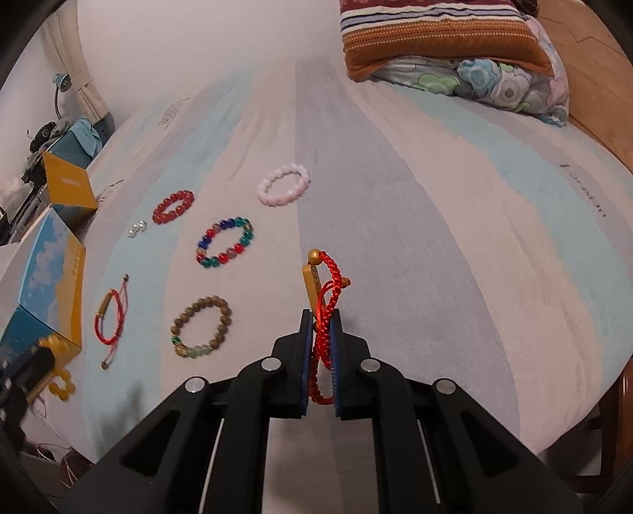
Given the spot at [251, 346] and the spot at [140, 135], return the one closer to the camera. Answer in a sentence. Between the spot at [251, 346] and the spot at [140, 135], the one closer to the camera is the spot at [251, 346].
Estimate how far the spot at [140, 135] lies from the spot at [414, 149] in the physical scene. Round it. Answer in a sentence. The straight-line distance between the spot at [414, 149] and the spot at [140, 135] is 0.98 m.
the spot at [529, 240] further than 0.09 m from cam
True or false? true
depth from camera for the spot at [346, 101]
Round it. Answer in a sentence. Seen from the camera, the spot at [346, 101] lies at a depth of 0.51 m.
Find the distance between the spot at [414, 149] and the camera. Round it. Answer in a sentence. The distance between the lens and the spot at [414, 149] is 0.32 m.
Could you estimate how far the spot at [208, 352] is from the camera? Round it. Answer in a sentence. The spot at [208, 352] appears at a camera distance of 0.18 m.
